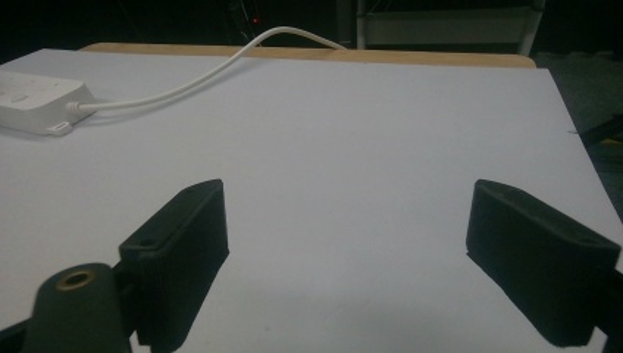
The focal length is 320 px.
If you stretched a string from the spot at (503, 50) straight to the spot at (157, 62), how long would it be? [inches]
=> About 65.5 inches apart.
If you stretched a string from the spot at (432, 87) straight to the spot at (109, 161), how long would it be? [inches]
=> About 13.0 inches apart.
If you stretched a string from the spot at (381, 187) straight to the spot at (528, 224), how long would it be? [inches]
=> About 6.3 inches apart.
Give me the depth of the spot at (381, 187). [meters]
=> Estimated at 0.234 meters.
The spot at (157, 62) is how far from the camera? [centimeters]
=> Approximately 48.8 centimeters.
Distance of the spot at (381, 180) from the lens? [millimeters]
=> Roughly 240 millimeters.
